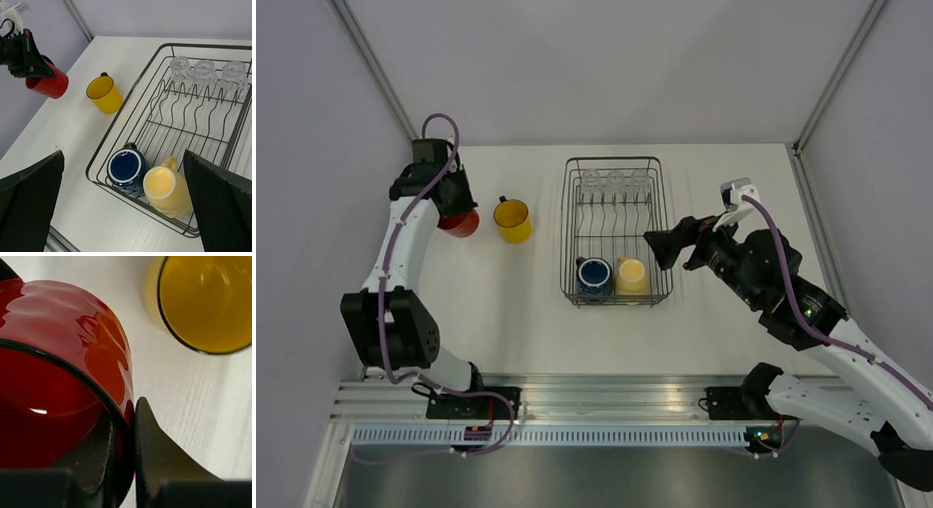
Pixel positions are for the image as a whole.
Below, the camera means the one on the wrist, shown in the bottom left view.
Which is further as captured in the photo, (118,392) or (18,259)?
(18,259)

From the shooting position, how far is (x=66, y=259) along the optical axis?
0.30 meters

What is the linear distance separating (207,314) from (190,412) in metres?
0.09

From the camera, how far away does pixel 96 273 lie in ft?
1.01

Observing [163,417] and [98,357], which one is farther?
[163,417]

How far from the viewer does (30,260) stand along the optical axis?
0.982ft

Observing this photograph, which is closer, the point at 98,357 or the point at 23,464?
the point at 98,357

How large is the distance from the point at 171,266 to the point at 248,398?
0.14 meters

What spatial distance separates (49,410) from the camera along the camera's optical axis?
0.625 feet

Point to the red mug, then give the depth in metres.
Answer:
(11, 406), 0.186 metres

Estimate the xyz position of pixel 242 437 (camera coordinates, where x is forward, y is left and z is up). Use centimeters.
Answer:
(36.1, -11.3, -5.3)

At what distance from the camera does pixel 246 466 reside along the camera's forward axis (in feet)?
1.21

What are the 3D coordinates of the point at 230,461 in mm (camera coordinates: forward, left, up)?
(366, -103, -78)

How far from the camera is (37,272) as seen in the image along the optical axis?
30.2cm

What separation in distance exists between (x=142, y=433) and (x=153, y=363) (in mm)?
230

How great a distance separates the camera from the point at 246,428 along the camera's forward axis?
0.36 m

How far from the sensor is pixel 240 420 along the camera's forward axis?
14.03 inches

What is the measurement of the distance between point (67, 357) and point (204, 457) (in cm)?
27.8
